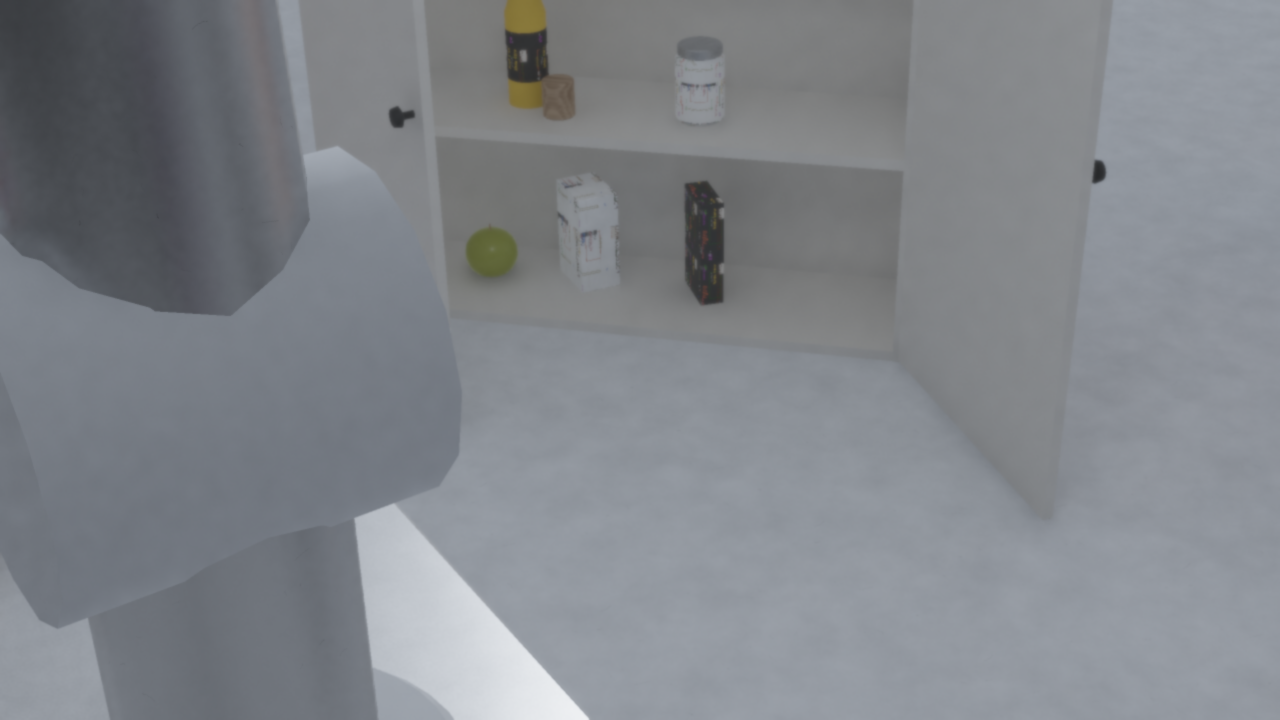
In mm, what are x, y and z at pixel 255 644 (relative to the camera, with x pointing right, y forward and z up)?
(-95, 434, -71)

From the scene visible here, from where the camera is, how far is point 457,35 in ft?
8.790

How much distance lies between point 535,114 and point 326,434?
2.162 meters

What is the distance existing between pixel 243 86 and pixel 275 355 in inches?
2.39

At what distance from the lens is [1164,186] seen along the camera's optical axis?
302.8 centimetres

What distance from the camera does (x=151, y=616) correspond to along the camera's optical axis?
0.427 metres

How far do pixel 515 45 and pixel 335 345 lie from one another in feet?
7.073

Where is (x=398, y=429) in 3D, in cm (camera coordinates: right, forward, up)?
(-5.8, 41.9, -1.7)

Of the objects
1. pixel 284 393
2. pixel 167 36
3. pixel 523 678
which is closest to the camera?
pixel 167 36

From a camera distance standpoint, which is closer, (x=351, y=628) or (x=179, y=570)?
(x=179, y=570)

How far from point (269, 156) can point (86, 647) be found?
28.4 centimetres

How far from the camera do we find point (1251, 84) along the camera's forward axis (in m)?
3.444

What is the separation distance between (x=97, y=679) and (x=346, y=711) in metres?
0.170

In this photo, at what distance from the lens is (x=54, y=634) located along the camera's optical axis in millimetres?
617

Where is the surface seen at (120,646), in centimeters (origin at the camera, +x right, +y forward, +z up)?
(-13.0, 43.9, -7.2)

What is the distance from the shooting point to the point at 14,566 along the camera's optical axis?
1.414 ft

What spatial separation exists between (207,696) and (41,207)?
0.133 m

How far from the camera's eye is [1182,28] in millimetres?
3739

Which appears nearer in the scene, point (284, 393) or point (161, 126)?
point (161, 126)

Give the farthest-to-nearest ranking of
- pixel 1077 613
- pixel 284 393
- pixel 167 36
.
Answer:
1. pixel 1077 613
2. pixel 284 393
3. pixel 167 36

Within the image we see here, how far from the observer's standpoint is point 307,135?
10.850ft

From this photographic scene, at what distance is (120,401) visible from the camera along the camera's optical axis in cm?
37.9

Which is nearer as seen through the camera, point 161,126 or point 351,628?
point 161,126
